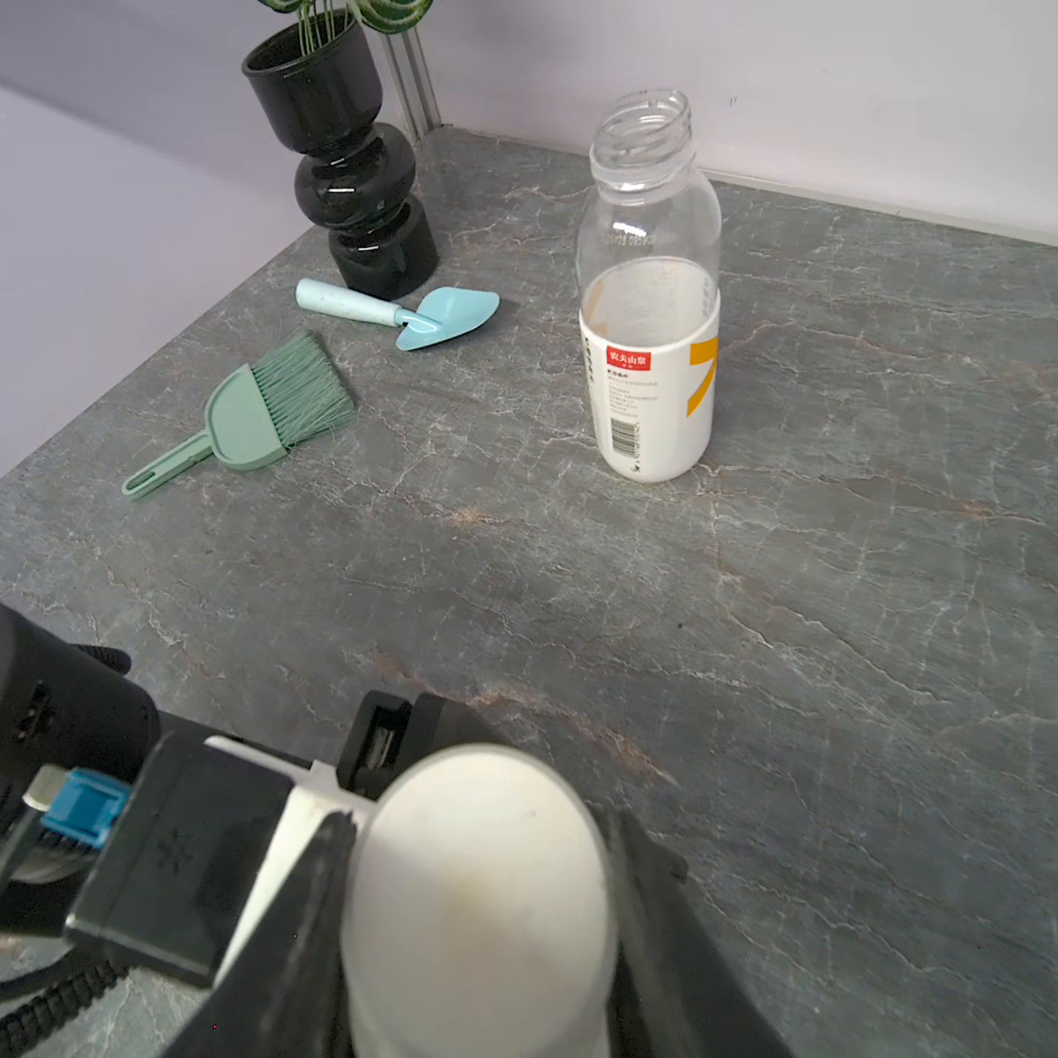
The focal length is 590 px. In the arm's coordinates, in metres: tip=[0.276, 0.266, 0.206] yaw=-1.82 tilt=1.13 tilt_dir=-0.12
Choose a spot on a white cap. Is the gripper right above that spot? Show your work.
White cap: at (479, 931)
Spot straight below the gripper: (473, 853)
Offset right in the image ~ 0.005 m
Offset up in the image ~ -0.011 m
Image right, in the arm's axes = (cos(yaw), sin(yaw)) = (cos(-1.82), sin(-1.82)) = (-0.247, -0.969)
Image up, in the arm's axes = (-sin(yaw), cos(yaw)) = (0.969, -0.247)
Move = offset right * image right + offset up * image up = 0.005 * (-0.247, -0.969) + (-0.011) * (0.969, -0.247) = (-0.012, -0.002) m
Target = tip + move = (0.276, 0.266) + (-0.012, -0.002) = (0.264, 0.264) m
Distance to move = sqrt((-0.012)**2 + (-0.002)**2) = 0.012 m
Lined up (within 0.02 m)? 0.012 < 0.02, so yes
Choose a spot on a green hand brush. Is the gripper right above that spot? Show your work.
Green hand brush: at (285, 398)
Spot straight below the gripper: (473, 853)
Offset right in the image ~ -0.208 m
Offset up in the image ~ 0.345 m
Image right, in the arm's axes = (cos(yaw), sin(yaw)) = (cos(-1.82), sin(-1.82)) = (-0.247, -0.969)
Image up, in the arm's axes = (-sin(yaw), cos(yaw)) = (0.969, -0.247)
Move = offset right * image right + offset up * image up = -0.208 * (-0.247, -0.969) + 0.345 * (0.969, -0.247) = (0.386, 0.116) m
Target = tip + move = (0.276, 0.266) + (0.386, 0.116) = (0.662, 0.382) m
Distance to move = sqrt(0.386**2 + 0.116**2) = 0.403 m
Lined up (within 0.02 m)? 0.403 >= 0.02, so no
